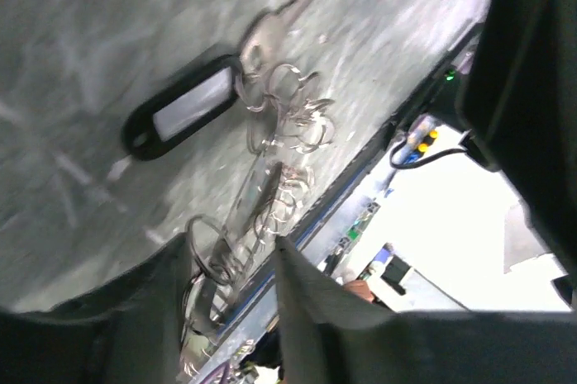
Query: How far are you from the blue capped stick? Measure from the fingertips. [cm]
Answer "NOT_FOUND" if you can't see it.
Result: NOT_FOUND
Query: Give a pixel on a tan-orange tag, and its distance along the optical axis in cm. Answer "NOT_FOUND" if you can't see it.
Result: NOT_FOUND
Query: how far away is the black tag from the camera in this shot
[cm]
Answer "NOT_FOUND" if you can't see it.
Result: 11.7 cm
